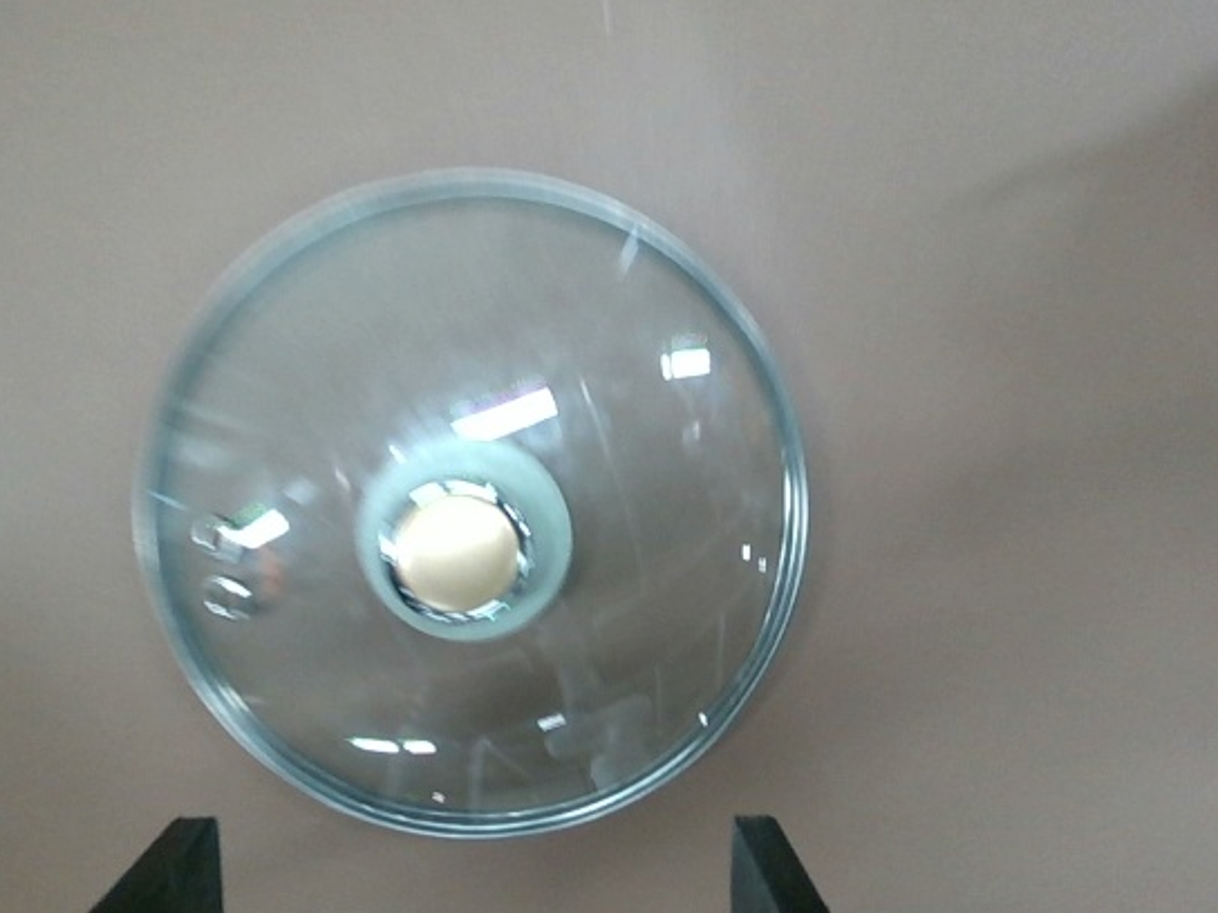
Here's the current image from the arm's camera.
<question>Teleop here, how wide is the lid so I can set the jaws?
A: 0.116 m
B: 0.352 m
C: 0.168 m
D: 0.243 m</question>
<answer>D</answer>
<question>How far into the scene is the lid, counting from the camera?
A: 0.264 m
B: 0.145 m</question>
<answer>A</answer>
